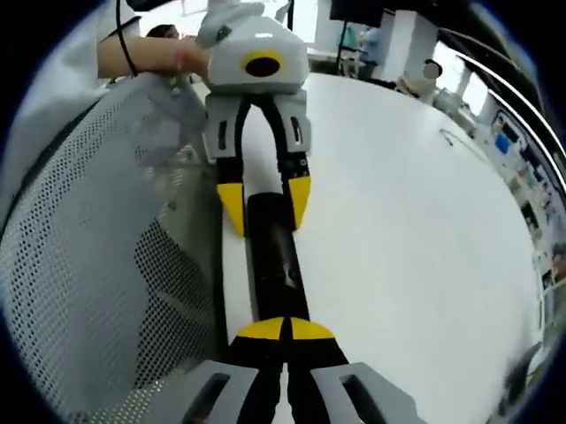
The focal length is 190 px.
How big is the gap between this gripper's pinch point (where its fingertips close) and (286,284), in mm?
17

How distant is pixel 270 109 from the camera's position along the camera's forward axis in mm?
142

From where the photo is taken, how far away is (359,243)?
0.582ft

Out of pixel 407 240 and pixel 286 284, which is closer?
pixel 286 284

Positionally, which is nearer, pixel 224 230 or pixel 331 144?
pixel 224 230

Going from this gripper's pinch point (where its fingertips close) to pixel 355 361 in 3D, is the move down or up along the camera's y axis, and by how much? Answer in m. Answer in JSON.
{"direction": "down", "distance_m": 0.058}

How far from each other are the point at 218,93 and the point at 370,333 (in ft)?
0.784

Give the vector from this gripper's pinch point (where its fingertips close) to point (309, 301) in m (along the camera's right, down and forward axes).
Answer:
(0.010, 0.007, 0.019)

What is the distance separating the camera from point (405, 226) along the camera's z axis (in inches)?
7.52

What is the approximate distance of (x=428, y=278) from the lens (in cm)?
15.7

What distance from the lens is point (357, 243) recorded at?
177mm

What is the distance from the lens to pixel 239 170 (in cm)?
14.3

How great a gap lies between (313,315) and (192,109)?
0.917 feet

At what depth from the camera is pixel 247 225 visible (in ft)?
0.563

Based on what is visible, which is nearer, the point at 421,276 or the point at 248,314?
the point at 248,314

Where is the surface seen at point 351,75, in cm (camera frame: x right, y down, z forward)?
(83.4, -186.3, 161.8)

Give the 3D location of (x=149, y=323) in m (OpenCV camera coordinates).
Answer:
(-0.119, 0.085, 0.117)

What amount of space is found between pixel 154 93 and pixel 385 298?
0.319 meters

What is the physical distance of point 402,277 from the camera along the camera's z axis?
159 mm

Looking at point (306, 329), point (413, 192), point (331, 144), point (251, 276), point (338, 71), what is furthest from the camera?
point (338, 71)

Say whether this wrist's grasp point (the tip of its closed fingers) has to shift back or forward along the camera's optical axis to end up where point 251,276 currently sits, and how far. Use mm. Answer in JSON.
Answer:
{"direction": "forward", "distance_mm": 29}

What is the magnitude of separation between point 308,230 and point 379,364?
0.485ft

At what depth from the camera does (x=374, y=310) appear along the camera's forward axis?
143 mm

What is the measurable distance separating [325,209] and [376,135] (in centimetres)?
23.2

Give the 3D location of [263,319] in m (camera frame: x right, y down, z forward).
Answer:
(-0.015, 0.067, 0.124)

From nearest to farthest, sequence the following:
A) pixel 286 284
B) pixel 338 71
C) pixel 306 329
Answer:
1. pixel 306 329
2. pixel 286 284
3. pixel 338 71
